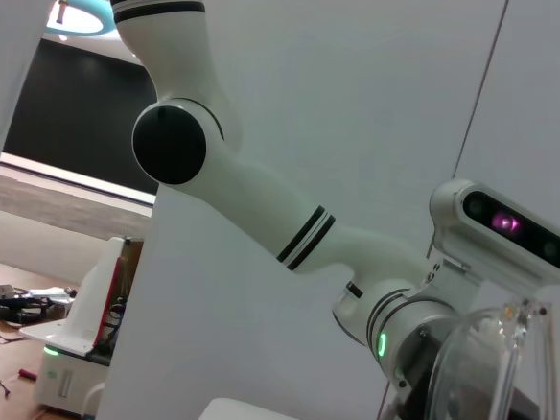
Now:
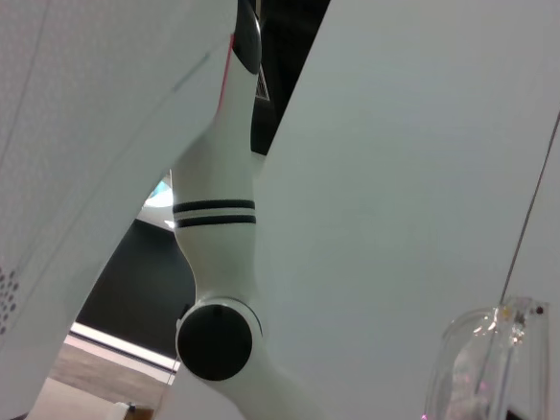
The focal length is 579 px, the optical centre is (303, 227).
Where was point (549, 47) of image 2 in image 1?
out of view
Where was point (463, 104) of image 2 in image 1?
out of view
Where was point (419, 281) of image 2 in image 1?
[394, 83]
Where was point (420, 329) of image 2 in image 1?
[396, 132]
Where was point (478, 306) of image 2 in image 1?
[455, 103]
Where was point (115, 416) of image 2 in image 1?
[112, 249]
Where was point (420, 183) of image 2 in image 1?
out of view
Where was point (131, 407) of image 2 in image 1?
[127, 240]
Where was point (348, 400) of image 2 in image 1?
[327, 207]
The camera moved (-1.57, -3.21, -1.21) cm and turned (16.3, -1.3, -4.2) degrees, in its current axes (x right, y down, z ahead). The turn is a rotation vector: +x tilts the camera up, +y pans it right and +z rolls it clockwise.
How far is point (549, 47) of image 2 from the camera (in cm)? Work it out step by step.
In image 1: out of view, so can't triangulate
Depth by eye ≈ 89.0 cm
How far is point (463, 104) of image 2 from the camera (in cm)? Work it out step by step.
In image 1: out of view, so can't triangulate
Depth by eye ≈ 87.7 cm
